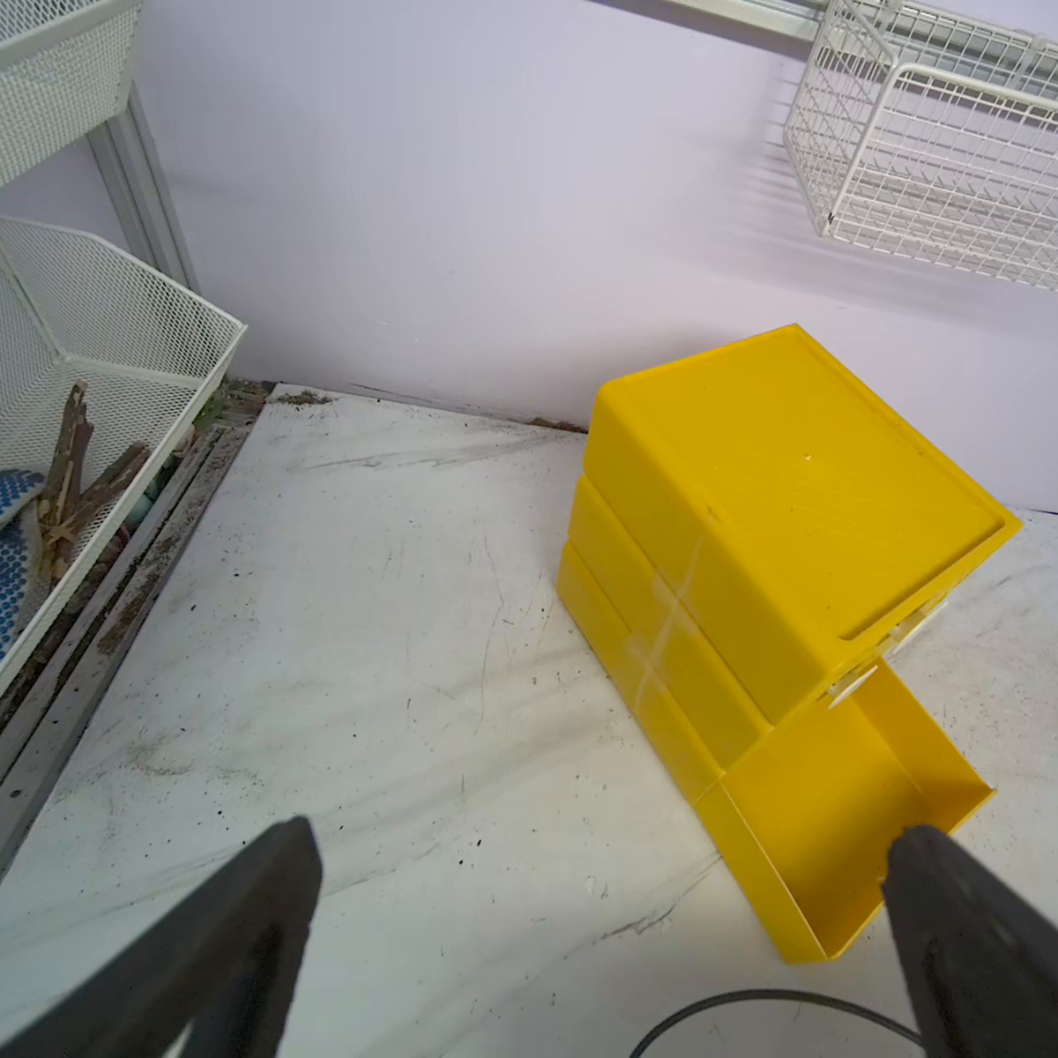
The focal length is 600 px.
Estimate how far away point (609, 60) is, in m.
0.425
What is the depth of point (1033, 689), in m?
0.574
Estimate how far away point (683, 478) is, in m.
0.329
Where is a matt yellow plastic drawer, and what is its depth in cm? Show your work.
Location: (809, 526)
Edge pixels: (696, 356), (898, 628)
Span in pixels = √((898 - 696)² + (628 - 356)²) = 339 px
Actual span ≈ 20.2 cm
Depth = focal length × actual span / span in pixels = 600 × 20.2 / 339 = 35.8 cm
